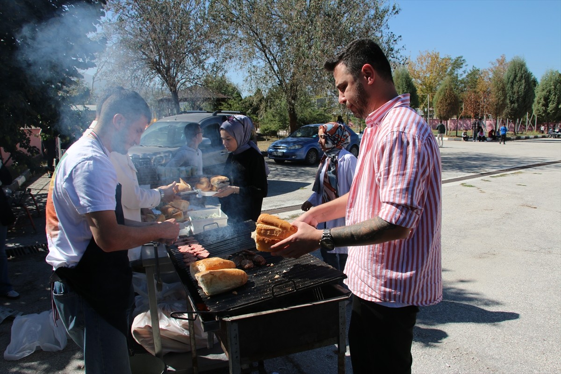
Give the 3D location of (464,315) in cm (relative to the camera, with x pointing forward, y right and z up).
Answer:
(414, 202, -142)

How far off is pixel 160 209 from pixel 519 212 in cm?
820

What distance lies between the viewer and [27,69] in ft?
18.0

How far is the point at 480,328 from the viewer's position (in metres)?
3.86

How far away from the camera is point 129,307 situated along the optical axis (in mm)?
2320

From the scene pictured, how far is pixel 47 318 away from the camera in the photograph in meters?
3.58

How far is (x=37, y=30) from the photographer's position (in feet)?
17.6

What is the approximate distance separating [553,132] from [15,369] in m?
51.9

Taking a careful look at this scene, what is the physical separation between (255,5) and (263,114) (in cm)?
613

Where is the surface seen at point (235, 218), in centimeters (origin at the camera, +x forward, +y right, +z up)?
(450, -54, -38)

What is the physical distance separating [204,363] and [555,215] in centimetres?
853

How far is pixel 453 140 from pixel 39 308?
38290mm

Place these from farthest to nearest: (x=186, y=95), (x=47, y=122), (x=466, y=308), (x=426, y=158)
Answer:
(x=186, y=95) → (x=47, y=122) → (x=466, y=308) → (x=426, y=158)

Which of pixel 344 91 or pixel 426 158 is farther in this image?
pixel 344 91

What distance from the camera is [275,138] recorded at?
100 ft

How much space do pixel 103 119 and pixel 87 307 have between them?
107cm

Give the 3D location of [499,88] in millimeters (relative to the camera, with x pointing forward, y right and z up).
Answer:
(40844, 23846, 10742)

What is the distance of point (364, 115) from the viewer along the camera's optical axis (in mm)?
1965

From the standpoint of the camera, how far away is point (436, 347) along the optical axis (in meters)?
3.55

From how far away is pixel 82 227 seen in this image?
2.03 metres

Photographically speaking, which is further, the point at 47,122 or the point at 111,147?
the point at 47,122

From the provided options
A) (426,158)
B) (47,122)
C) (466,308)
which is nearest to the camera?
(426,158)

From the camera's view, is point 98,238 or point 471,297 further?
point 471,297
